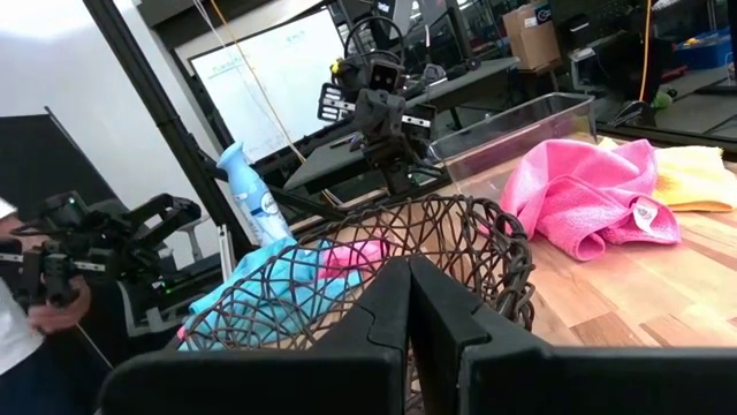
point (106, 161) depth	2.81 meters
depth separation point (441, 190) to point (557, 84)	1.75 meters
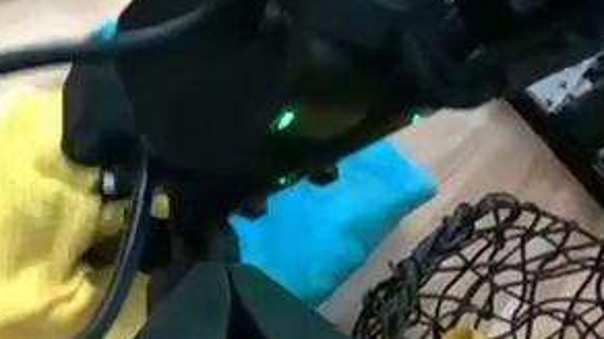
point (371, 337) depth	0.43 meters
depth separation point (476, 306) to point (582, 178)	0.22 meters
